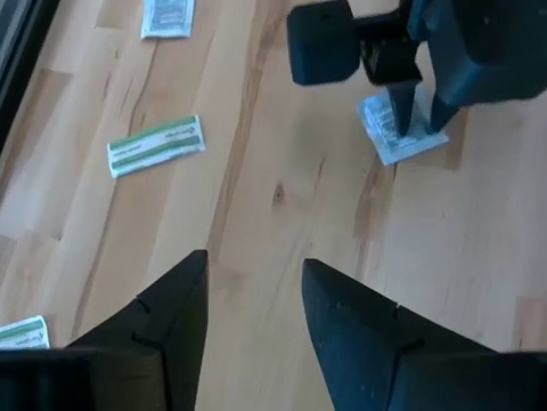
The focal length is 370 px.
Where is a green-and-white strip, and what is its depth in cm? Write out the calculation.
Pixel: (173, 140)
Opposite edges: (108, 161), (201, 132)
Apparent span = √((201 - 108)² + (161 - 132)²) = 97 px
Real span ≈ 8.9 cm
Depth = focal length × real span / apparent span = 370 × 8.9 / 97 = 33.9 cm
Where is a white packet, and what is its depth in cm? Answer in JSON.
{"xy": [165, 17], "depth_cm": 35.8}
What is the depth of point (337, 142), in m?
0.297
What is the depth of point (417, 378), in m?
0.055
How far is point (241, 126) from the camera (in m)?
0.317
